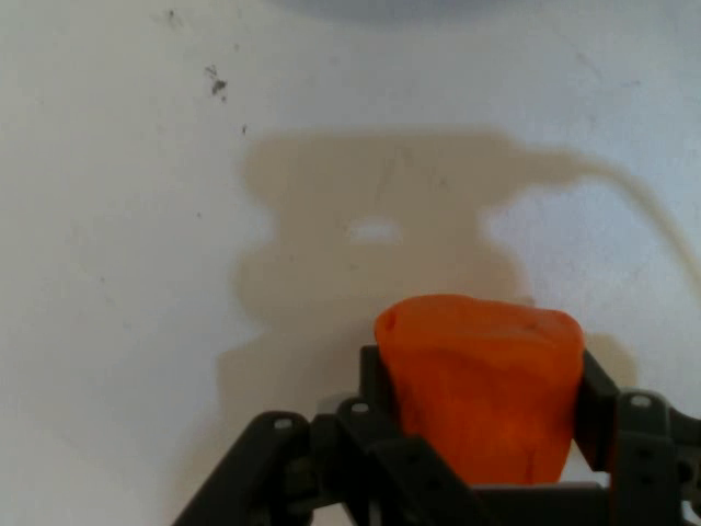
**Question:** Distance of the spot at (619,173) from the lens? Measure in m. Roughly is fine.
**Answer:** 0.23 m

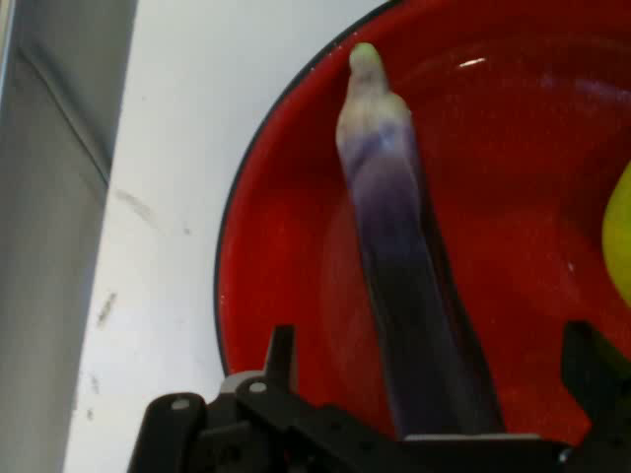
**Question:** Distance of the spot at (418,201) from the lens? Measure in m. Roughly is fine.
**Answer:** 0.23 m

